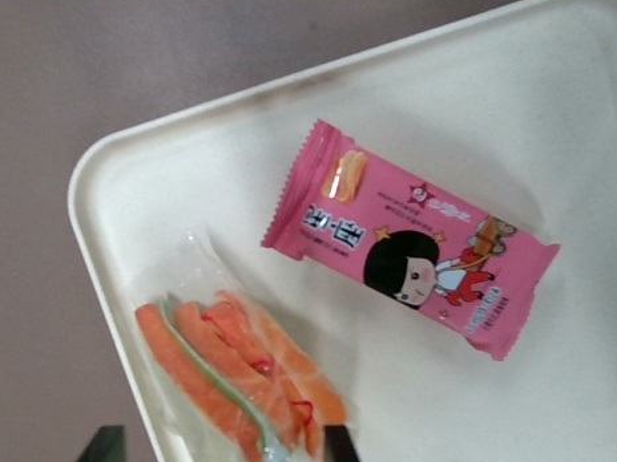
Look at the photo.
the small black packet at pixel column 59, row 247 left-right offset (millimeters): Not in view
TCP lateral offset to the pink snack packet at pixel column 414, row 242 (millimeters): right 72
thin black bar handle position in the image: No thin black bar handle in this image
